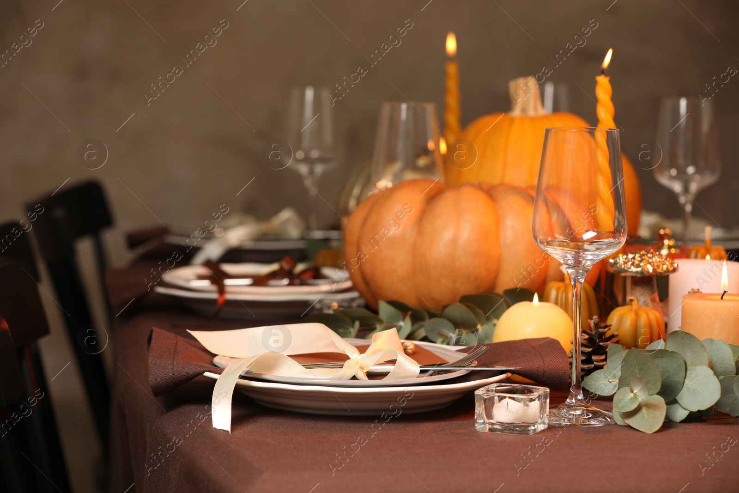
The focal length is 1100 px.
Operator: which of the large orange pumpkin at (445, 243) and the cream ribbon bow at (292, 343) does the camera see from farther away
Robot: the large orange pumpkin
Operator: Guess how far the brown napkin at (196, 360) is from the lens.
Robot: 100.0 centimetres
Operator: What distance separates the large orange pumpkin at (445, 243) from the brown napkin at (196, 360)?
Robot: 39.2 centimetres
